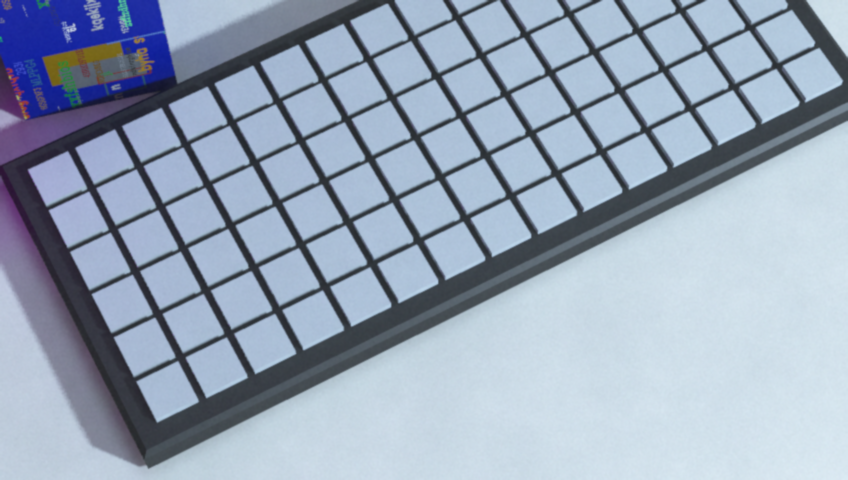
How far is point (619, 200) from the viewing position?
0.768 metres

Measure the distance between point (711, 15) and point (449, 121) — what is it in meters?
0.108

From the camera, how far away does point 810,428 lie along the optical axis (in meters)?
0.744

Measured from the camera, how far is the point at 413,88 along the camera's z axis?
790mm

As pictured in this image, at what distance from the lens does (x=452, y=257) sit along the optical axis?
0.756 m

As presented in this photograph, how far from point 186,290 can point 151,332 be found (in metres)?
0.020

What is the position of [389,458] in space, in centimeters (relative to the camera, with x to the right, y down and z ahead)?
(-1.2, 7.7, 74.1)

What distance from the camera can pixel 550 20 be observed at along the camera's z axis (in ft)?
2.628

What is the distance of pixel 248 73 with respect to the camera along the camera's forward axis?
2.593ft

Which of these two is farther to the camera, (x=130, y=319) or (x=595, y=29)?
(x=595, y=29)

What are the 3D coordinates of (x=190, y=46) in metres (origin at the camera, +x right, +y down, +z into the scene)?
(-0.090, -0.075, 0.815)

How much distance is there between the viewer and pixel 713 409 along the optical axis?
74.8cm

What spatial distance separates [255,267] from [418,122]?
0.269 feet

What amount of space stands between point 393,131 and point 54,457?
0.170 metres

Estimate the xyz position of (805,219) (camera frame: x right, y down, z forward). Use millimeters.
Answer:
(141, -8, 779)

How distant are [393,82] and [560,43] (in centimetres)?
6.5

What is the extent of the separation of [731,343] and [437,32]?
161 mm

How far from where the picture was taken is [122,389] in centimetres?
73.9

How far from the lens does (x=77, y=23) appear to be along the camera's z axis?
0.752 m
